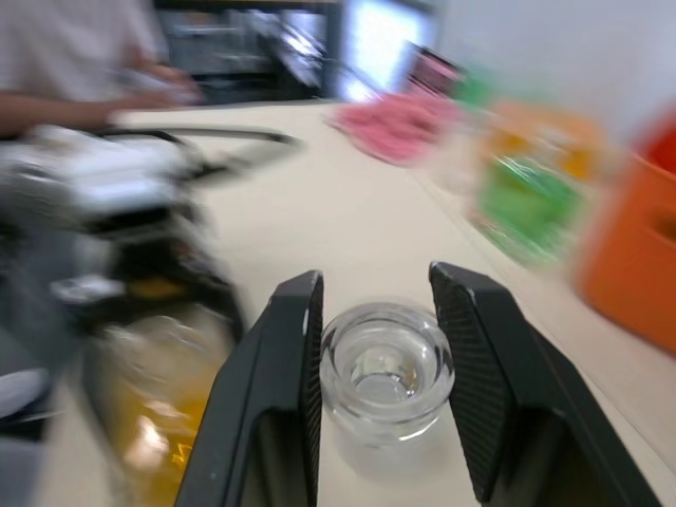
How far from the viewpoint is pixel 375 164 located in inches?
22.71

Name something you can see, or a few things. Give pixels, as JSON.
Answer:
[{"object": "small round clear glass stopper", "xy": [387, 371]}]

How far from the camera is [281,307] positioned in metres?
0.074

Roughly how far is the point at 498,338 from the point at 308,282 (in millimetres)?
36

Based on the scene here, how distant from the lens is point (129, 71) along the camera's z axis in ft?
3.210

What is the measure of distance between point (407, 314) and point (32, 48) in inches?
39.26

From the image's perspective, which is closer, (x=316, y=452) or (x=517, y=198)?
(x=316, y=452)

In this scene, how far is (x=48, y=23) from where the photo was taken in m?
0.838

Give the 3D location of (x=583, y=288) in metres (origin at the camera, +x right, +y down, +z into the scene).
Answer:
(0.231, 0.037, 0.388)

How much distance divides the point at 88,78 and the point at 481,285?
1.100 metres

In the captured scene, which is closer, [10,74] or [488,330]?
[488,330]

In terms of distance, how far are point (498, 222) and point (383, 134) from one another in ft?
0.858

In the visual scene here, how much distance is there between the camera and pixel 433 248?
44.8 centimetres

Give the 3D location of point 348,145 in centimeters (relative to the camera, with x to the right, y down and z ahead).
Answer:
(1.4, -15.6, 61.8)

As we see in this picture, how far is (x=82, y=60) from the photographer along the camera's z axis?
900 mm

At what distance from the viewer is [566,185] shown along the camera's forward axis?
388 millimetres

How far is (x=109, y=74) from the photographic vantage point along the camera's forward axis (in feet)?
3.113
